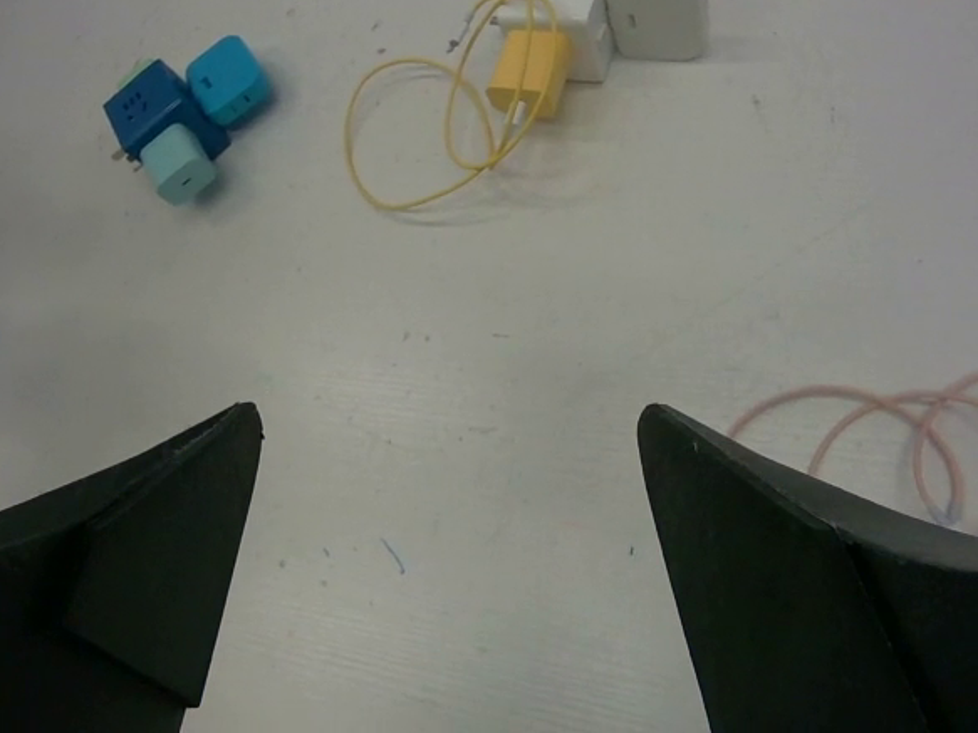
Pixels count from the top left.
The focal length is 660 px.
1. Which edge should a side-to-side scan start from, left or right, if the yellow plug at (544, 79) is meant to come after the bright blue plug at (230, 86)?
Left
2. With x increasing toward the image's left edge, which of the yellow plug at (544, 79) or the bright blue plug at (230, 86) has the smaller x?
The yellow plug
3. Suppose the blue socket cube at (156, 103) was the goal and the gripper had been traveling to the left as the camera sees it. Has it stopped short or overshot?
Stopped short
